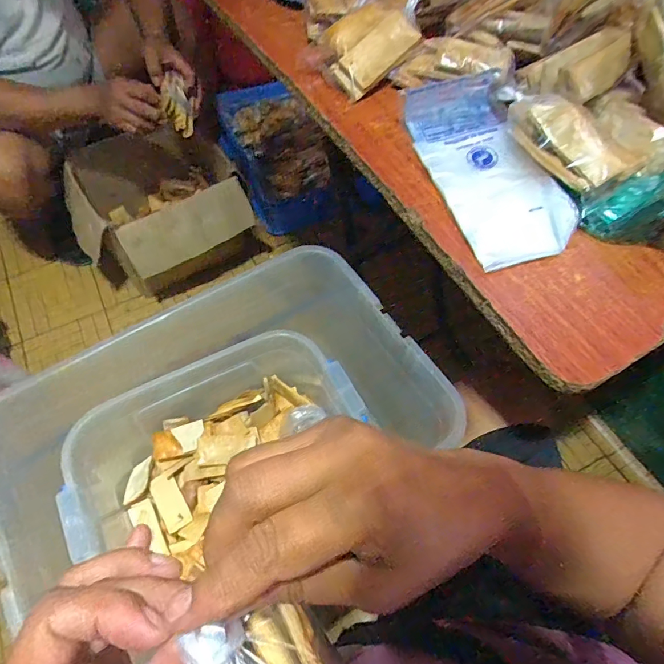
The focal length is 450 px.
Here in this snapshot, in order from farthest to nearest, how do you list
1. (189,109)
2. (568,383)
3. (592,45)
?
(189,109)
(592,45)
(568,383)

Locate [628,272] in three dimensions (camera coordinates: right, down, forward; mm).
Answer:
(250, -50, 376)

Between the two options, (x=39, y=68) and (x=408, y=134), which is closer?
(x=408, y=134)

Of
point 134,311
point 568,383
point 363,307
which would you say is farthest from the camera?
point 134,311

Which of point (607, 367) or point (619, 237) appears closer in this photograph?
point (607, 367)

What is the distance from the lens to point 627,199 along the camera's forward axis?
39.6cm

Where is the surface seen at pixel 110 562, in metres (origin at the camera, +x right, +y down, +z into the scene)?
(-0.096, 0.100, 0.194)

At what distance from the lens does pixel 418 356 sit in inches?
21.25

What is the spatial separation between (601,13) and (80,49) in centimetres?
106.5

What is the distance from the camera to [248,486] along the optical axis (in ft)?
0.521

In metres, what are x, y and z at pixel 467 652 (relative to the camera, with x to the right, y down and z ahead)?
(0.093, 0.220, 0.307)

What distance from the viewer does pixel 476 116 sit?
45.1 cm

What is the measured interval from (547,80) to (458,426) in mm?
360

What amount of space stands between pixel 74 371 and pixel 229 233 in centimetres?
57.7

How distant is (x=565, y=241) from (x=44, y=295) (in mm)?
1243

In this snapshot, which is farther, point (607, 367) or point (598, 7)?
point (598, 7)

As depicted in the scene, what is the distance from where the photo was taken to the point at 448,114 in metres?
0.455

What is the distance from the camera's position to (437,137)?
17.26 inches

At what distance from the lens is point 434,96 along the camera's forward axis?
1.458 feet

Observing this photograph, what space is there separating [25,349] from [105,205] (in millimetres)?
412

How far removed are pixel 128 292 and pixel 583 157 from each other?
109.5 centimetres

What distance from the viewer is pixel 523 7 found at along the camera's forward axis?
18.51 inches

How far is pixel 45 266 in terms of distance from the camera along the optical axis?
1.206m
